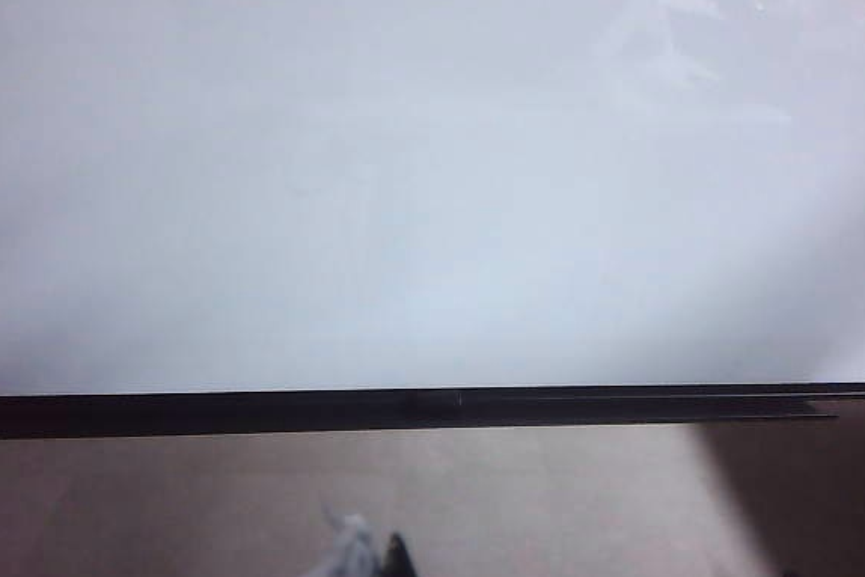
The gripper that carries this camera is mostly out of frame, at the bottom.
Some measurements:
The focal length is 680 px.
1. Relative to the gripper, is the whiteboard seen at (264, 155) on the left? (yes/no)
Yes
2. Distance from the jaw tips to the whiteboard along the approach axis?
0.316 metres
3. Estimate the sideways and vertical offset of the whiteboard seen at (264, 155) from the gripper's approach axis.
Left: 0.096 metres, then down: 0.046 metres
